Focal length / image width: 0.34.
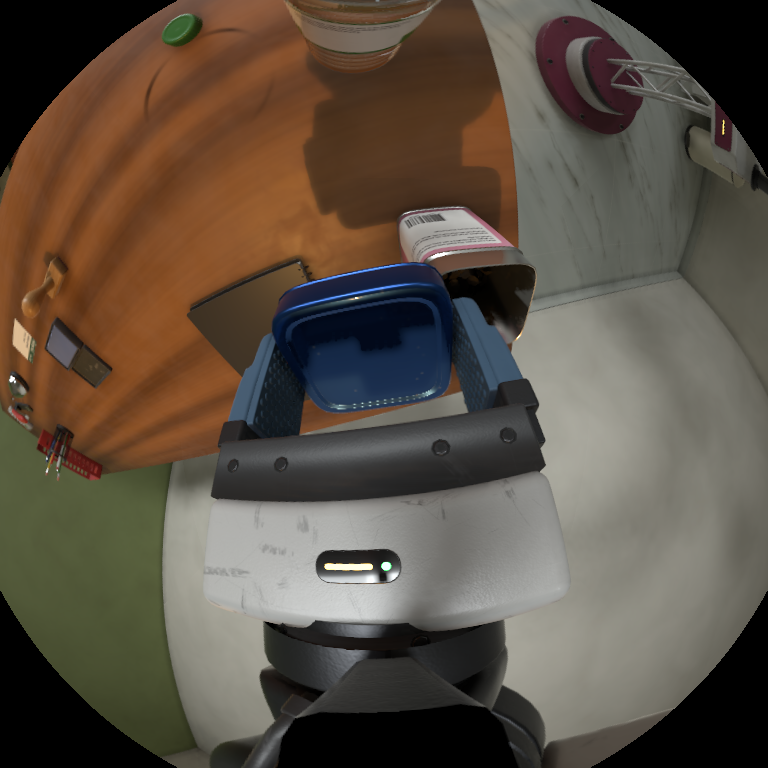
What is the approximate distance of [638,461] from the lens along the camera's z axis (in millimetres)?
653

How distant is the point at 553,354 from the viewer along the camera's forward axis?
3.387 feet

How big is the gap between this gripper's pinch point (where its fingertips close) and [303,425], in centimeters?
38.8

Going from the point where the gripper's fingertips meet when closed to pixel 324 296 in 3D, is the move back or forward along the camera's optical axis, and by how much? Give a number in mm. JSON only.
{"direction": "back", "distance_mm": 37}

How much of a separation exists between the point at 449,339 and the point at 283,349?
0.073 meters

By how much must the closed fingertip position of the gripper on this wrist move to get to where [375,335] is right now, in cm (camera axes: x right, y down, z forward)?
(0.3, 0.0, -2.2)

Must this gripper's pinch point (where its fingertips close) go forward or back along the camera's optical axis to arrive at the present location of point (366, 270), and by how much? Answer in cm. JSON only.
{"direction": "back", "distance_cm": 3.0}

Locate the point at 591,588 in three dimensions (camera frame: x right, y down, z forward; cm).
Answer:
(70.9, 69.8, 49.5)

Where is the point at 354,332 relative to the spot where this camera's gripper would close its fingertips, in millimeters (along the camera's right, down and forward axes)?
(-5, 0, -24)

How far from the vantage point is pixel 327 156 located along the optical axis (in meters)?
0.149

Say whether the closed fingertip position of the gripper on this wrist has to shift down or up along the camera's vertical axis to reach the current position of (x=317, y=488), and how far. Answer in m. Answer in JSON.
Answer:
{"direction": "down", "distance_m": 0.047}

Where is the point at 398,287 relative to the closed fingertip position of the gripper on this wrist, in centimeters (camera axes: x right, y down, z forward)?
(1.2, -1.4, -4.0)

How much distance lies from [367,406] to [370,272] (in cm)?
7.5

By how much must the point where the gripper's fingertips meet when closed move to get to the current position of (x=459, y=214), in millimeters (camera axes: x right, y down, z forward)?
(70, -120, 51)

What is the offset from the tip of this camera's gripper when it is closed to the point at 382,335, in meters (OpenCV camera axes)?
(0.006, 0.000, -0.022)

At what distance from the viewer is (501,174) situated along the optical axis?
0.547ft

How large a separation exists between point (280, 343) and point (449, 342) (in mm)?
73

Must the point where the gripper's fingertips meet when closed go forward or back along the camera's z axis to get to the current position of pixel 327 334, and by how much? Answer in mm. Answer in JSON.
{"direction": "back", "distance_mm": 24}

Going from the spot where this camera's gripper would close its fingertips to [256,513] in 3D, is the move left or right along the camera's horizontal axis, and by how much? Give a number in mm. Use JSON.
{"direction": "left", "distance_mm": 26}

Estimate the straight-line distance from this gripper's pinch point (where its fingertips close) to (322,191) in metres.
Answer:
0.152
